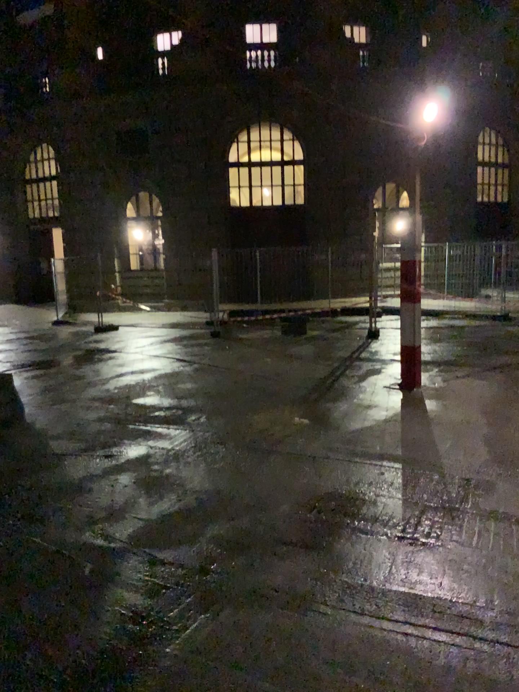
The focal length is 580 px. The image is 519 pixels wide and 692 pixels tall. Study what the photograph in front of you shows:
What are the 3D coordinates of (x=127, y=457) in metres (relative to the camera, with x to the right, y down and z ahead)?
(-1.02, 0.92, 4.46)

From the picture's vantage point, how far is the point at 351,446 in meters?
4.61

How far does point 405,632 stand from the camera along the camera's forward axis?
2.27m

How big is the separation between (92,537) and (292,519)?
1.12 meters

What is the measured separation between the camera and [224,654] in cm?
215

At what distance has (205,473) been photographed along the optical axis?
4109 millimetres

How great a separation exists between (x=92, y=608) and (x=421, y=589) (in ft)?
4.73

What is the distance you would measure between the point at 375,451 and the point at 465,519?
48.8 inches

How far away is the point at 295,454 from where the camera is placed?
4469 millimetres

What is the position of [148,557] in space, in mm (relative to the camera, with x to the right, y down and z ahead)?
(-552, 1098, 2898)

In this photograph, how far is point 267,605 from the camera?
2.48 meters

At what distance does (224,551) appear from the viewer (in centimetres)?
296

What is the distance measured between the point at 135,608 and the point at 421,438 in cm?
300

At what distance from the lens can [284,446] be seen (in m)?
4.66

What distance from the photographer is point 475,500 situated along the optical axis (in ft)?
11.6

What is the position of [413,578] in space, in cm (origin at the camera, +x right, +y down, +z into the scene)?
(72, 111, 266)

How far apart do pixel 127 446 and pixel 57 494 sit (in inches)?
39.4
